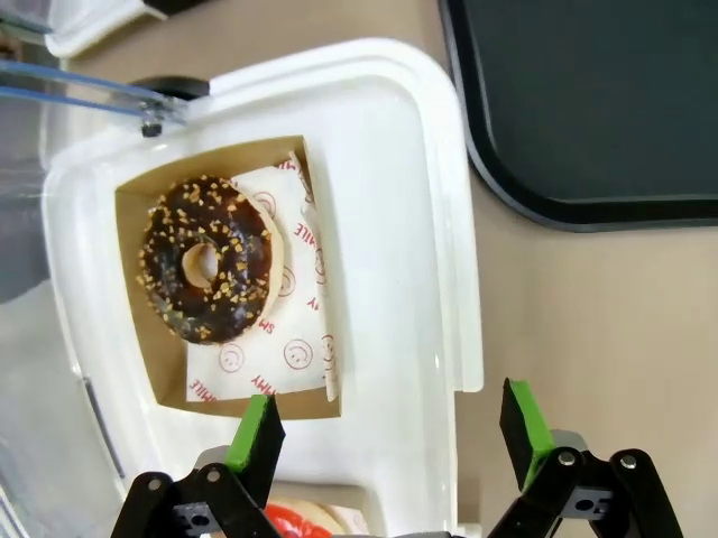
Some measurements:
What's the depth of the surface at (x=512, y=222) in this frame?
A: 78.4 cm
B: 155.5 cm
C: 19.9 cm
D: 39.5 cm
C
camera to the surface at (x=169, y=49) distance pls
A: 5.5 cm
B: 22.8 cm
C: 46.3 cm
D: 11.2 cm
B
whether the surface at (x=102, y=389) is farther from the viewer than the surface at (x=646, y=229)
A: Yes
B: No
A
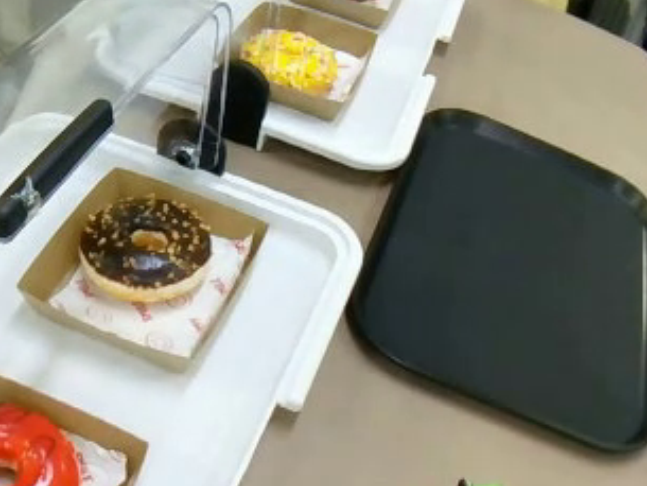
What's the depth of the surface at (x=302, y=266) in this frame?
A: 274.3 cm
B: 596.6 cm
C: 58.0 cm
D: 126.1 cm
C
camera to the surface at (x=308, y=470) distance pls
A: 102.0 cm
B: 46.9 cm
B
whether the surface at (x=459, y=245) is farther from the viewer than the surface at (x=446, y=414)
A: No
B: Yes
B
